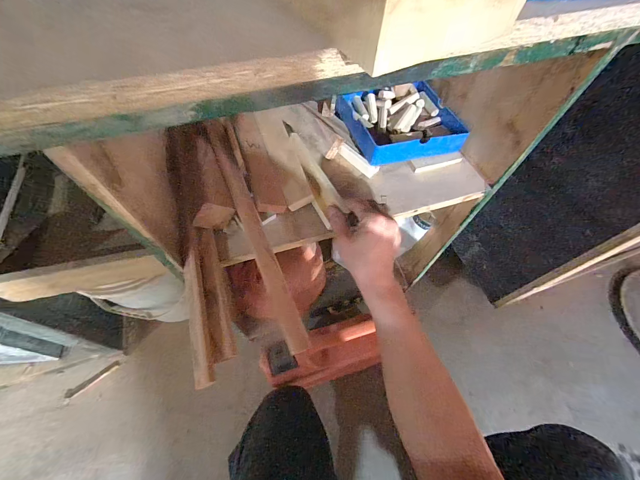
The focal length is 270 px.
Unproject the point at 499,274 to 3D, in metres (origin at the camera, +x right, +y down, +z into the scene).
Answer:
(0.484, 0.093, 0.738)

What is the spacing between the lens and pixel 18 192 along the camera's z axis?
1.704 ft

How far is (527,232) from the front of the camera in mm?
643

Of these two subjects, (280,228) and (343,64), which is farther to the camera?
(280,228)

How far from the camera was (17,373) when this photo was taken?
730 mm

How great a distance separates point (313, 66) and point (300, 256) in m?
0.568

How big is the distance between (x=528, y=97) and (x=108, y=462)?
1178 mm

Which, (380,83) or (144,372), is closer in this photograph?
(380,83)

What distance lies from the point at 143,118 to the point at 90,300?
0.670 metres

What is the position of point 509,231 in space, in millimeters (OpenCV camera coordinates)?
(476, -22, 688)

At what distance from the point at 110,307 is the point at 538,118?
946 mm

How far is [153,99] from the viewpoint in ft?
0.552

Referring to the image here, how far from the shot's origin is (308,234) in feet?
1.383

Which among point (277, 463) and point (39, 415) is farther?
point (39, 415)

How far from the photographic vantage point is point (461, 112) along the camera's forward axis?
509 mm

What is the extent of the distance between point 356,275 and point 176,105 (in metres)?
0.259

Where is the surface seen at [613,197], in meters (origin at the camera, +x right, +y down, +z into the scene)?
(0.499, -0.072, 0.464)

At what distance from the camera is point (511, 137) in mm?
425

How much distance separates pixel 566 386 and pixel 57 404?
4.725ft

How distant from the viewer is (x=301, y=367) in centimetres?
53.5

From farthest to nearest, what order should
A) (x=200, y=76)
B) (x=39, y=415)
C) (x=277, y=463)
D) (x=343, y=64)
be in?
(x=39, y=415)
(x=277, y=463)
(x=343, y=64)
(x=200, y=76)

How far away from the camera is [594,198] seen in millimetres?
498

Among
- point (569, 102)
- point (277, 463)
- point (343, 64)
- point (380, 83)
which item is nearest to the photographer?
point (343, 64)
